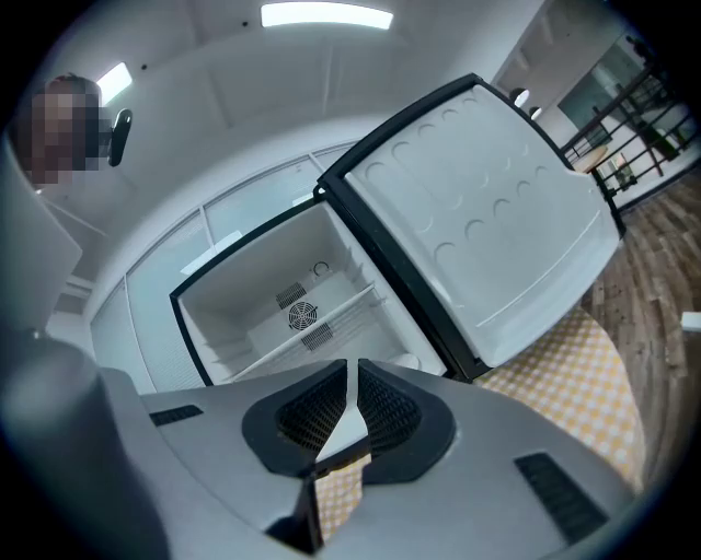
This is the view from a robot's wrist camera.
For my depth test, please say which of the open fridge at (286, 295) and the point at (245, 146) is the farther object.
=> That's the point at (245, 146).
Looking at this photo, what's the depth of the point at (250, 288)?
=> Somewhere near 398 millimetres.
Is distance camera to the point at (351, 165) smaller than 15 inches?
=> yes
